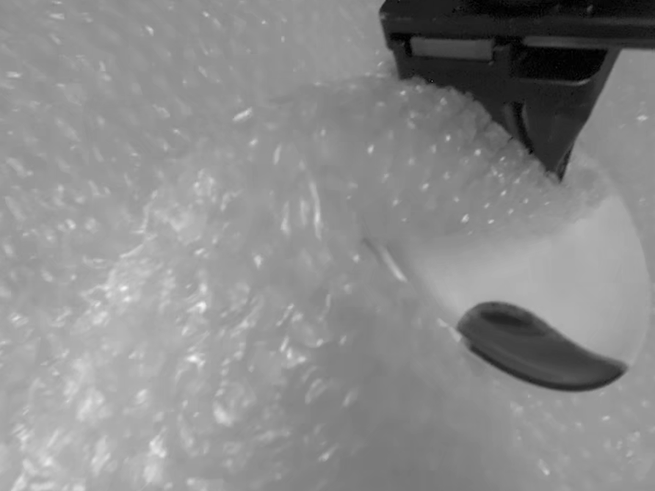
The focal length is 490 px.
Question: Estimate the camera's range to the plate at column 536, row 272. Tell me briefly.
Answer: Roughly 8.4 inches from the viewpoint.

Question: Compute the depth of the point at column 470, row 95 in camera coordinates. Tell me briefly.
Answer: Somewhere near 7.0 inches.

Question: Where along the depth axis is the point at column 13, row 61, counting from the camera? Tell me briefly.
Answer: Maybe 7.2 inches.

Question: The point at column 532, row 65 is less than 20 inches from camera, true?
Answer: yes

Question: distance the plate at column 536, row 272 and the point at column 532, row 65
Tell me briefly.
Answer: About 3.3 inches, straight-line.

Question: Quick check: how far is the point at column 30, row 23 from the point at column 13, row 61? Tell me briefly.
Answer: Approximately 0.7 inches.

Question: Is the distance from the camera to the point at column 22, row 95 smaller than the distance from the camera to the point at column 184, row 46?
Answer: yes

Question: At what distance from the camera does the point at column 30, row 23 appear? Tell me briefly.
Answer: About 7.6 inches from the camera.

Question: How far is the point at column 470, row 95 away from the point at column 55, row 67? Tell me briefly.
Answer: Roughly 5.9 inches.

